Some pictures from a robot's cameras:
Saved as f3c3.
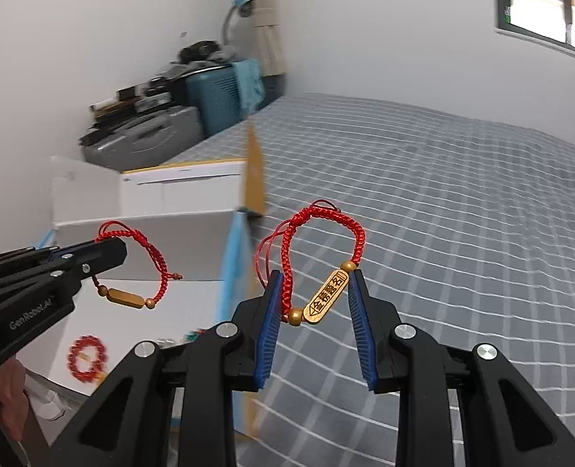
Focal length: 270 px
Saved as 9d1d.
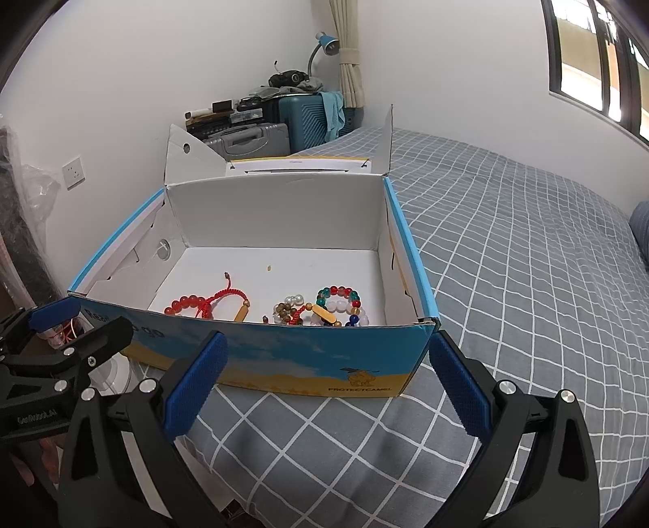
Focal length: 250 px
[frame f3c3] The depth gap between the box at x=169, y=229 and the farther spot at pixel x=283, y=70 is 0.830 m.
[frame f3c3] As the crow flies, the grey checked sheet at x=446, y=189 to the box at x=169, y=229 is 0.580 m.
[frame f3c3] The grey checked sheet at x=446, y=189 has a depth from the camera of 0.562 m.
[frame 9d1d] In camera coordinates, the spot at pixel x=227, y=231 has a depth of 0.370 m.
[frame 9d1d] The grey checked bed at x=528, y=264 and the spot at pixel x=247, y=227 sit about 0.493 m from each other.
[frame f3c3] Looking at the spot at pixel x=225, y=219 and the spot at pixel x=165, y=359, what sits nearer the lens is the spot at pixel x=165, y=359.
